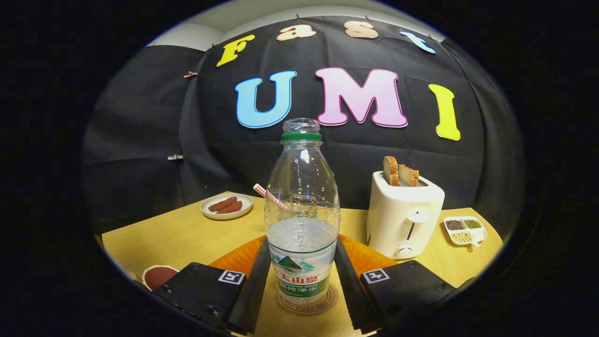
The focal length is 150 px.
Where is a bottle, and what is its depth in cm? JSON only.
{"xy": [302, 218], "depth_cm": 9.9}
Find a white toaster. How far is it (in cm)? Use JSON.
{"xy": [404, 209], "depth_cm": 17.9}
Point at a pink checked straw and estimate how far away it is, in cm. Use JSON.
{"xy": [259, 188], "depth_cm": 27.6}
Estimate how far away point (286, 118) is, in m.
0.57
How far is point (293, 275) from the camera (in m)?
0.10
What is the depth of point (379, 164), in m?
0.50
